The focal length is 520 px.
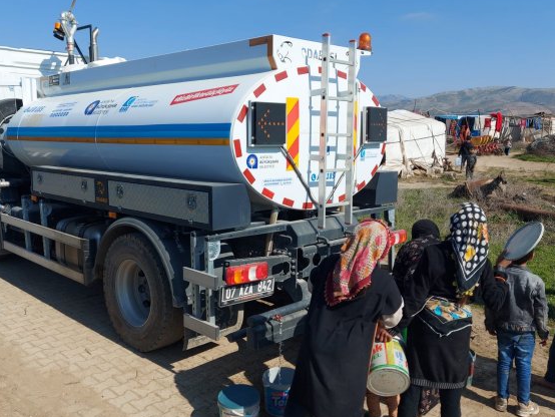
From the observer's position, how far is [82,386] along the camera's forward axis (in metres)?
4.40

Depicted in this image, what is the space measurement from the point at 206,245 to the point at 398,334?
1.61 metres

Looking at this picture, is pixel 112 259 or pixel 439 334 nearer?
pixel 439 334

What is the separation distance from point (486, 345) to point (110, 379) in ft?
12.0

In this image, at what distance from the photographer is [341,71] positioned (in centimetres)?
483

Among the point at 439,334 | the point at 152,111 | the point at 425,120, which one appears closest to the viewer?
the point at 439,334

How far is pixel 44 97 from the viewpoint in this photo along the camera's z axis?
7134 mm

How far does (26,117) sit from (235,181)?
416cm

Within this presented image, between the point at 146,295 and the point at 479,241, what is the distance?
3261 mm

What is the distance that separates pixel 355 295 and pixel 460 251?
2.39 feet

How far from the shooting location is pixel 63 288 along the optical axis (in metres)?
7.05

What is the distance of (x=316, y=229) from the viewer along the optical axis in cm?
470

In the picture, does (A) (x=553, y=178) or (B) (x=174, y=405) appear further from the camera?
(A) (x=553, y=178)

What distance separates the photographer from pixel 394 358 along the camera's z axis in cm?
344

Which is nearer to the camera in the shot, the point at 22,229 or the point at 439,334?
the point at 439,334

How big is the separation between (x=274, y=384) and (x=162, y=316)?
1.25 m

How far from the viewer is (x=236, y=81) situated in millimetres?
4416

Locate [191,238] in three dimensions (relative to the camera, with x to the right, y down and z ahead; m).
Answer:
(-0.71, 0.24, 4.28)

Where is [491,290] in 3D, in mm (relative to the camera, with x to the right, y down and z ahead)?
(1372, 524, 3423)

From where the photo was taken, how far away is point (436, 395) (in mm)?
4103

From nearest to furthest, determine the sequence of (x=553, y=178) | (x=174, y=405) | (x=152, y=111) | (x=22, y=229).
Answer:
1. (x=174, y=405)
2. (x=152, y=111)
3. (x=22, y=229)
4. (x=553, y=178)

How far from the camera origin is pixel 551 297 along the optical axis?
6547mm

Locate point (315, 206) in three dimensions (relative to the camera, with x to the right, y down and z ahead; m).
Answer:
(0.34, -0.01, 4.83)
